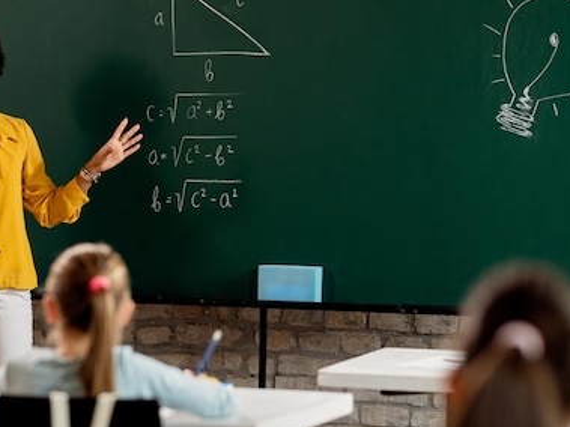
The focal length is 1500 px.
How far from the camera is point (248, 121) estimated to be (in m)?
5.79

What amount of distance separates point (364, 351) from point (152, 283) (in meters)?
0.88

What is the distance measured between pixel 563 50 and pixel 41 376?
2999 mm

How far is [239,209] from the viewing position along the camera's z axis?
5.80 m

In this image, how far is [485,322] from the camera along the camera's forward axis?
5.47 ft

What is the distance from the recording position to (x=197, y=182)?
230 inches

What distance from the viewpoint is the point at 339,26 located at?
5.72 meters

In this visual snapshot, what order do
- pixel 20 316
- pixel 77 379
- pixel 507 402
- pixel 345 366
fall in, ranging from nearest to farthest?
pixel 507 402 → pixel 77 379 → pixel 345 366 → pixel 20 316

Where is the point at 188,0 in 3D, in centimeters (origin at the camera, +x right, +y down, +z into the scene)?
(-38, -83, 587)

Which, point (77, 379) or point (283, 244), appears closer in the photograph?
point (77, 379)

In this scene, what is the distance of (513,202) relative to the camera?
5.52 metres

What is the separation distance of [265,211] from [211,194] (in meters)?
0.23

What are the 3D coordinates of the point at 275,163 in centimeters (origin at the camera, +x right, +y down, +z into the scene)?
(-3, -19, 576)

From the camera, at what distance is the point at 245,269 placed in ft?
18.9

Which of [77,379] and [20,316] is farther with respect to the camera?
[20,316]

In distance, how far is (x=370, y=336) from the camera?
5.92m

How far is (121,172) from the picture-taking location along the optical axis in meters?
5.92

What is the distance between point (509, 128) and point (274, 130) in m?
0.89

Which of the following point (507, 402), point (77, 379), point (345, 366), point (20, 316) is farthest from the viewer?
point (20, 316)

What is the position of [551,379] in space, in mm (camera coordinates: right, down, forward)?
(279, 174, 1578)

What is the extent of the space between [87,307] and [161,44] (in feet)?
9.62

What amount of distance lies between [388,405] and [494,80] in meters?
1.35

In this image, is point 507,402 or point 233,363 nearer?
point 507,402
